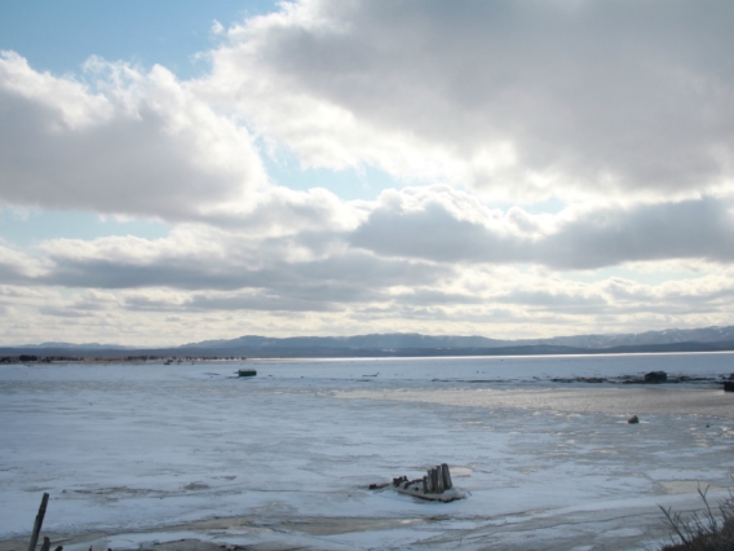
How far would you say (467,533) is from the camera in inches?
519

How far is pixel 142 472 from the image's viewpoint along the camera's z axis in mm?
19690

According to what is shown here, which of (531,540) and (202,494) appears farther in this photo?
(202,494)

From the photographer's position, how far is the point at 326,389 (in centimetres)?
7028

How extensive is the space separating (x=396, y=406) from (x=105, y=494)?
31.7 metres

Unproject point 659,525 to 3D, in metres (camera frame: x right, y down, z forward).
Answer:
(6.43, 5.50, 13.32)

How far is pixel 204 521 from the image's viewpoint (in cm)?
1418

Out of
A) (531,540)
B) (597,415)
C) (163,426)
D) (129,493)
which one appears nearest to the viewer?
(531,540)

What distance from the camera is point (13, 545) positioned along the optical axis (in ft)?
41.1

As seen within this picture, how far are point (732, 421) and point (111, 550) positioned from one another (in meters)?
34.9

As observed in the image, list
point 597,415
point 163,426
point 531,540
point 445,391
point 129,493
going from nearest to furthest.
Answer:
point 531,540
point 129,493
point 163,426
point 597,415
point 445,391

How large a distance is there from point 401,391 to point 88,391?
32.0 metres

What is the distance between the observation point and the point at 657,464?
69.6 feet

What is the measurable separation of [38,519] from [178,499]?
22.4 feet

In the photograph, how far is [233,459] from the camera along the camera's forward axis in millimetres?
22237

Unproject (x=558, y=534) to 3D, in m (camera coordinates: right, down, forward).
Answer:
(4.07, 5.51, 12.92)

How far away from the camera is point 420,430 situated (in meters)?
31.4

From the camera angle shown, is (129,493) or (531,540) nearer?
(531,540)

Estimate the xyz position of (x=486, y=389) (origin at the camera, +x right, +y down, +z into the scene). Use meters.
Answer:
(13.47, 12.93, 68.73)

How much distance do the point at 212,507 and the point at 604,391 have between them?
58.9m

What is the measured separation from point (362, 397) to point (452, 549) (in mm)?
45583

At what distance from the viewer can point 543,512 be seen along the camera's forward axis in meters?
14.9

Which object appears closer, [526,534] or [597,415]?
[526,534]
